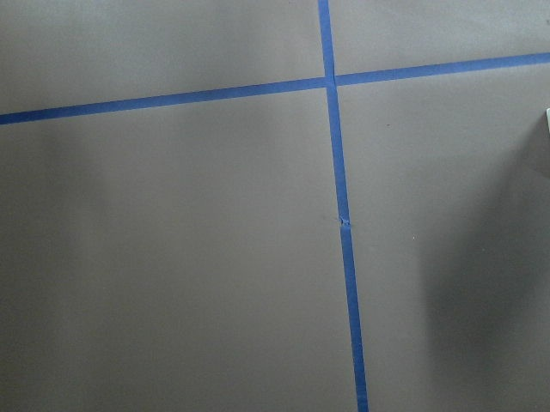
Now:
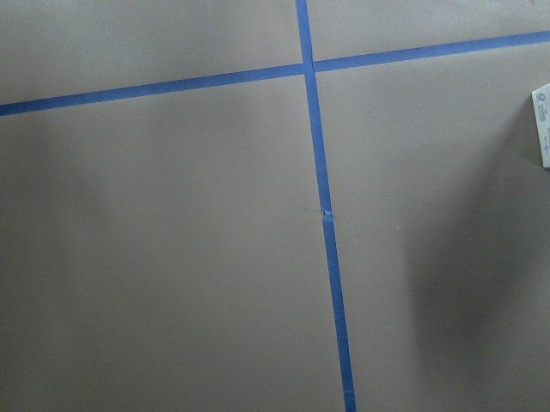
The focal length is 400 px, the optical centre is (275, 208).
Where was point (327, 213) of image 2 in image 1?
[345, 221]
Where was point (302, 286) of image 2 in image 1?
[318, 292]
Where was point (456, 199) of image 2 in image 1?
[471, 211]
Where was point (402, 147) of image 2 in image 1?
[419, 159]
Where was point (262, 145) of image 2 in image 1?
[283, 154]
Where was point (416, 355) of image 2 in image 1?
[429, 363]
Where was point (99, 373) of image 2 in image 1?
[118, 371]
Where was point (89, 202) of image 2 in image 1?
[116, 204]
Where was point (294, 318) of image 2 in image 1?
[310, 322]
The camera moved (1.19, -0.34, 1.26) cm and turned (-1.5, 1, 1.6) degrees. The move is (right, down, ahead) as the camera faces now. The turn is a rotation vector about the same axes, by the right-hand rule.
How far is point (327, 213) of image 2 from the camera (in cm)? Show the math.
Same point in image 1: (345, 221)
Lens distortion: small
With the camera's turn undone = (345, 221) rotated by (1.5, -1, -1.6) degrees = (338, 209)
Disparity in x = 338 - 327 = 11 px
Pixels from centre = 338 - 275 = 63 px
Depth = (focal length × move right - pixels from centre × move ahead) / disparity = (400 × 1.19 - 63 × 1.26) / 11 = (476 - 79.38) / 11 = 396.62 / 11 = 36.1 cm
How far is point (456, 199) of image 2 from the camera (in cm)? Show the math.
Same point in image 1: (471, 211)
Lens distortion: small
With the camera's turn undone = (471, 211) rotated by (1.5, -1, -1.6) degrees = (462, 195)
Disparity in x = 462 - 456 = 6 px, too small to triangulate
Depth ≈ 36.2 cm
